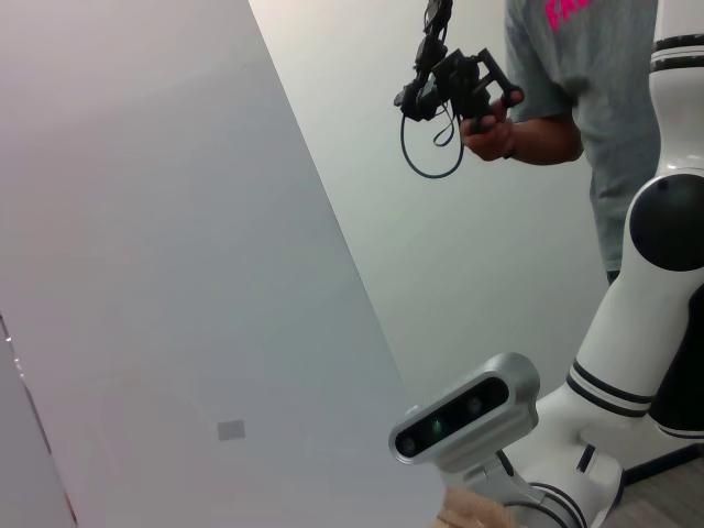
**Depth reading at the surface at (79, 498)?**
76.4 centimetres

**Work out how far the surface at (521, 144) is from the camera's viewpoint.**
111.6 centimetres

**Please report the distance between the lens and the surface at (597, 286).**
214.6 centimetres

